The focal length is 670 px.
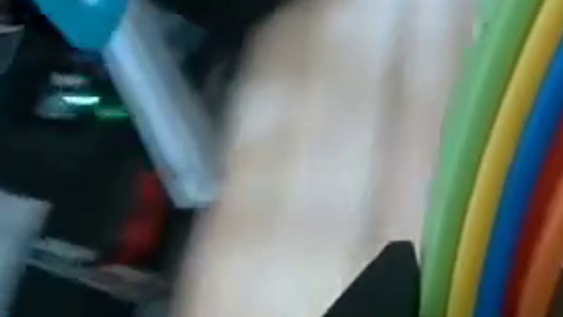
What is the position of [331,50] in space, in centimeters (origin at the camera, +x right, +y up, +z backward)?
(2.1, 4.3, -26.8)

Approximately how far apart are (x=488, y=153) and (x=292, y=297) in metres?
0.161

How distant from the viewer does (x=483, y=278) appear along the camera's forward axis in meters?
0.070

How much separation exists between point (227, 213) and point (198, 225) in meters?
0.027

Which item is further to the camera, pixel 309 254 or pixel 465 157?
pixel 309 254

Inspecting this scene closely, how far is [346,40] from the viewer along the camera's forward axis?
261 mm

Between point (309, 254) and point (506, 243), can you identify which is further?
point (309, 254)

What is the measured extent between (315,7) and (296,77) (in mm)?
37

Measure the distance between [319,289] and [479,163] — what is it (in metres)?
0.146

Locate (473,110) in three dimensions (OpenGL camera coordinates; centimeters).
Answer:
(2.0, 0.5, -6.6)

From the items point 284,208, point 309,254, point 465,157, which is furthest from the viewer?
point 284,208

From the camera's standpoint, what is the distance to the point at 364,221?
0.660 feet

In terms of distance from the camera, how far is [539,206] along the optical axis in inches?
2.61

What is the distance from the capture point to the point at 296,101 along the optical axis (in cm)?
27.7

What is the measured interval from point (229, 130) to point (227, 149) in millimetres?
12

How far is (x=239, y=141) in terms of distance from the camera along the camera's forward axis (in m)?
0.312

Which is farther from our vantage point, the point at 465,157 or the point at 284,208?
the point at 284,208

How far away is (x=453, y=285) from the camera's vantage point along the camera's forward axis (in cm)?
7.1

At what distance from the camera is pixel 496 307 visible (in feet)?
0.231

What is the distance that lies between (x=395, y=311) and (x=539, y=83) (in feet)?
0.107

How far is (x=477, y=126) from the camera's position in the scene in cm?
6.6

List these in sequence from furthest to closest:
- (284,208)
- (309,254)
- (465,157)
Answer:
(284,208) > (309,254) > (465,157)

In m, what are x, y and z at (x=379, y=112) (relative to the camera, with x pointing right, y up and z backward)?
(0.033, 0.015, -0.219)
